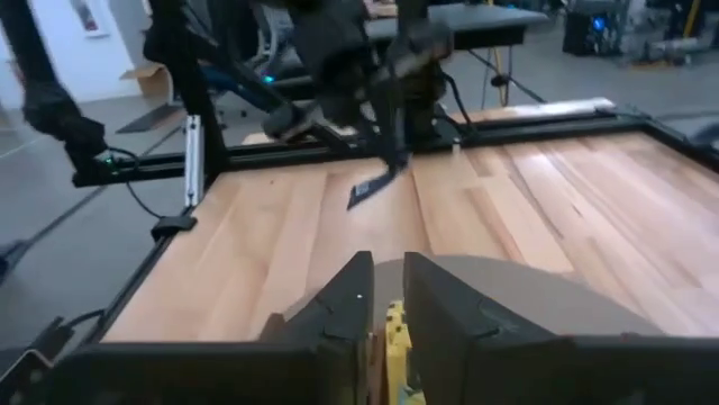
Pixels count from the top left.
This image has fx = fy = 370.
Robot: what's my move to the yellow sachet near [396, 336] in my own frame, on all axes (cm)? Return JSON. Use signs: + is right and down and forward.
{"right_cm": 1.6, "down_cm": 11.4, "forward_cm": 10.3}
